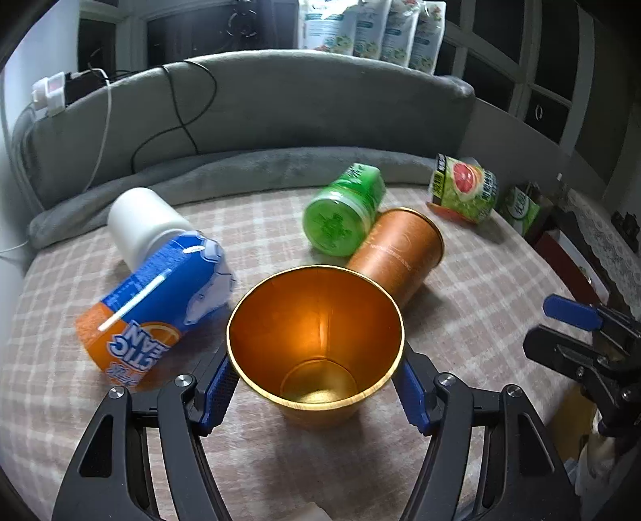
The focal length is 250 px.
Is the spot at pixel (156, 445) nearer the camera than the spot at pixel (230, 219), or is it the reverse? Reply in plain English.
the spot at pixel (156, 445)

what is the distance from camera to the spot at pixel (388, 99) minus the distance to the spot at pixel (279, 338)
Reply in plain English.
About 185 mm further away.

Where in the image do you see an orange-gold paper cup, and how far from the camera (in millimetres)?
(316, 341), 145 mm

